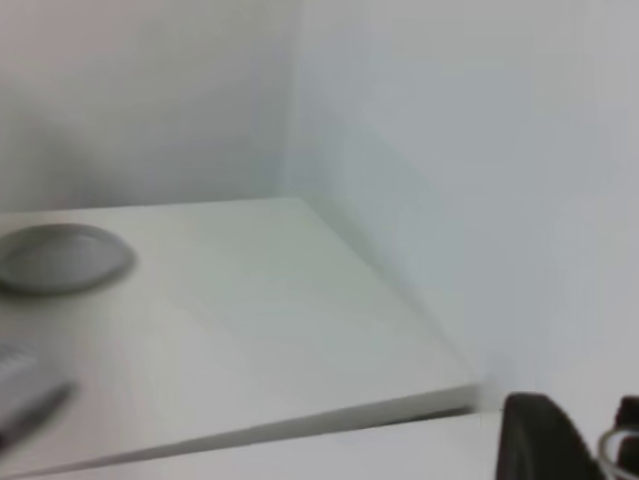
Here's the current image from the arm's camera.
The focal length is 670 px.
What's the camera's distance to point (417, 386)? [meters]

Around 0.714 meters.

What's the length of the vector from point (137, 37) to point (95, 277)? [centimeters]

It comes to 42.3 centimeters.

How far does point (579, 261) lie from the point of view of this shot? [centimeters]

60.2 centimeters, roughly.

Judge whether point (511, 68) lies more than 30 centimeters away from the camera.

yep

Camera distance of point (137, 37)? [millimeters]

Approximately 1047 millimeters.

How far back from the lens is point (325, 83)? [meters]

The depth is 0.992 meters.

